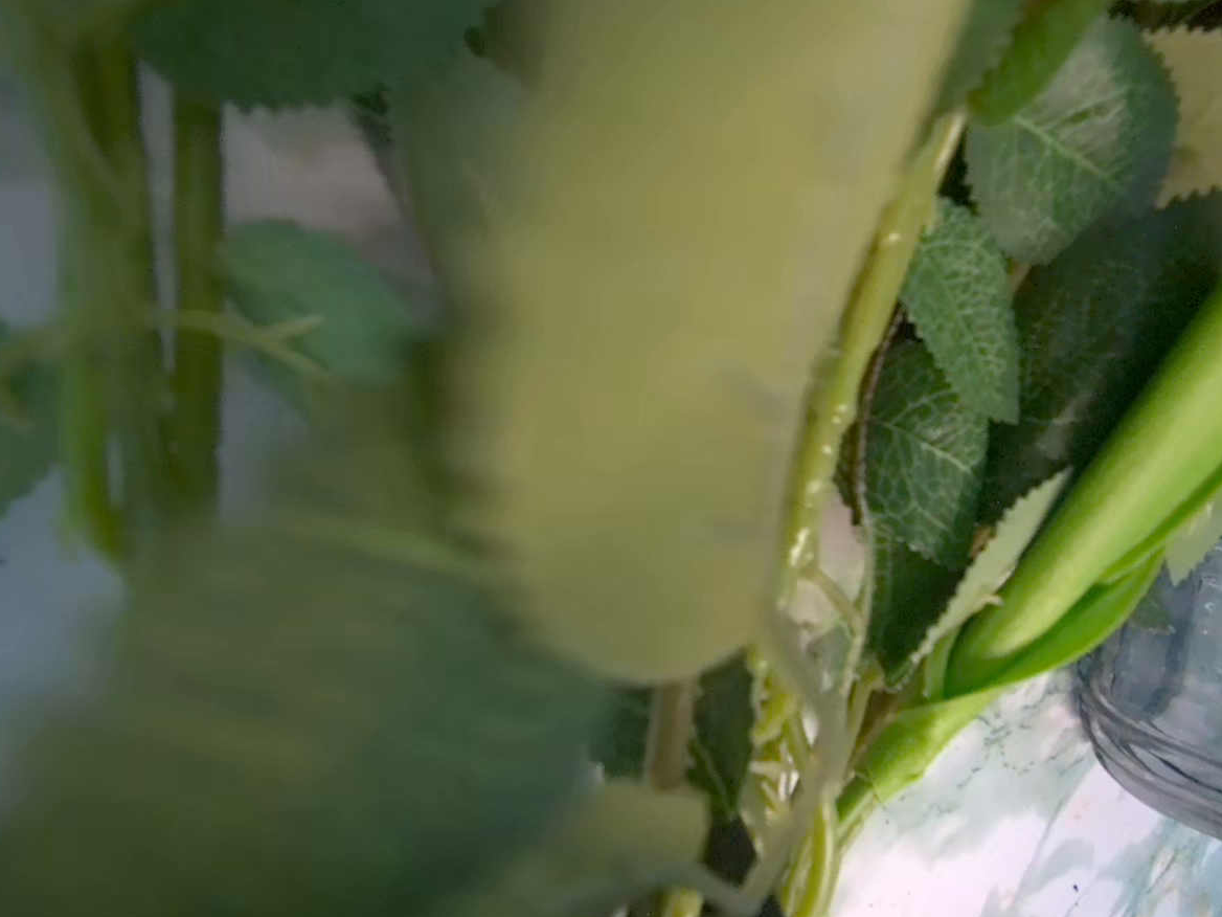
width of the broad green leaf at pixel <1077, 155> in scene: 0.021 m
